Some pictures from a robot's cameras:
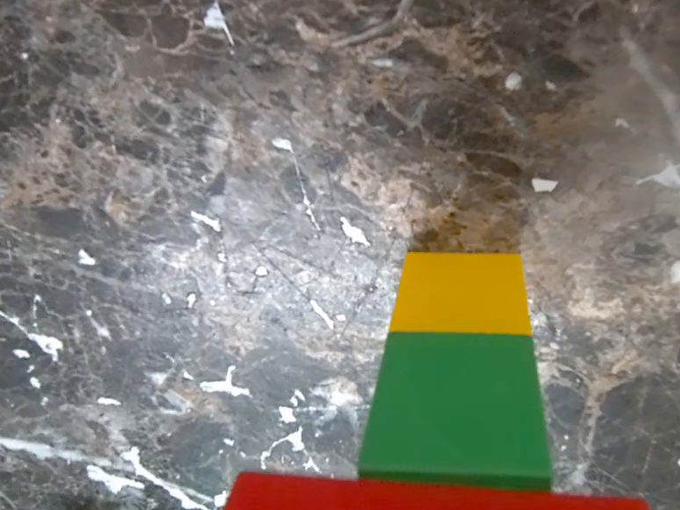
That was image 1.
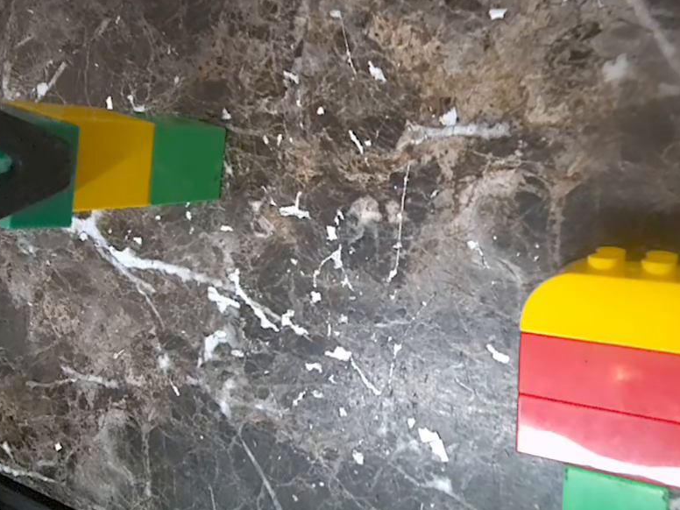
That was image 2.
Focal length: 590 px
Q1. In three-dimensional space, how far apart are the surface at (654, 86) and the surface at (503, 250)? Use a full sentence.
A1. The real-world distance between the surface at (654, 86) and the surface at (503, 250) is approximately 2.9 inches.

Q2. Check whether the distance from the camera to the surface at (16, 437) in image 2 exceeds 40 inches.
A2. no

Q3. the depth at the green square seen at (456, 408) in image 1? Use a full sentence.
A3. The estimated depth of the green square seen at (456, 408) in image 1 from the camera is 4.2 inches.

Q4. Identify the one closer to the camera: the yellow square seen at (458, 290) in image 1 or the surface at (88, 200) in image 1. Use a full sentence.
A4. Looking at the yellow square seen at (458, 290) in image 1 and the surface at (88, 200) in image 1, the camera sits closer to the yellow square seen at (458, 290) in image 1.

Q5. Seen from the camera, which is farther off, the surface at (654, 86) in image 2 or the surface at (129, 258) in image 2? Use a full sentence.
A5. Of the surface at (654, 86) in image 2 and the surface at (129, 258) in image 2, the one sitting further away is the surface at (129, 258) in image 2.

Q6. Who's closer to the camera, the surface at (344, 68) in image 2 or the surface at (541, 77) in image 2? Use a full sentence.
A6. Looking at the surface at (344, 68) in image 2 and the surface at (541, 77) in image 2, what sits nearer the lens is the surface at (541, 77) in image 2.

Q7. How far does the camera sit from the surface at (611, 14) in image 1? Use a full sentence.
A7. The distance between the lens and the surface at (611, 14) in image 1 is 5.0 inches.

